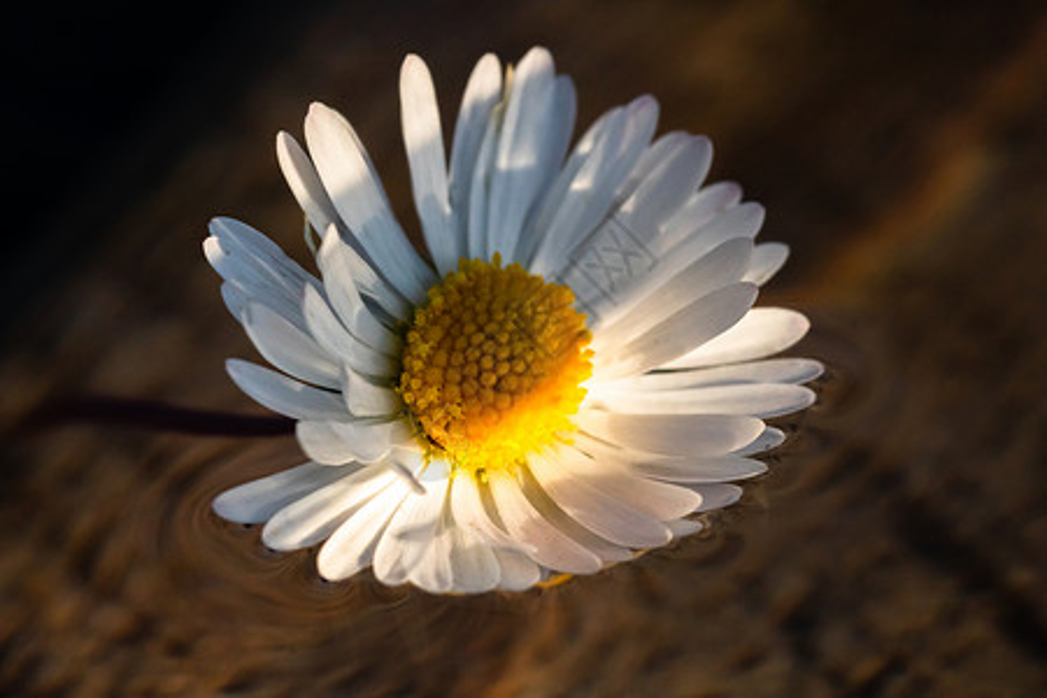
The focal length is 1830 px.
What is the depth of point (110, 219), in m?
0.08
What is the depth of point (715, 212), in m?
0.07
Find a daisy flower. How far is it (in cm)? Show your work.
Location: (508, 343)
Opposite edges: (247, 394), (778, 268)
Apparent size = sqrt((778 - 247)**2 + (394 - 268)**2) = 546 px
Real size ~ 2.1 cm
Distance = focal length * real size / apparent size = 1830 * 2.1 / 546 = 7.0 cm
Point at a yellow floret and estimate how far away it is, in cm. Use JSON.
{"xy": [494, 366], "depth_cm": 6.9}
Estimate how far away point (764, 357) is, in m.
0.07
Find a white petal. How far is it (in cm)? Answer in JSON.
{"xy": [724, 375], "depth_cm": 7.3}
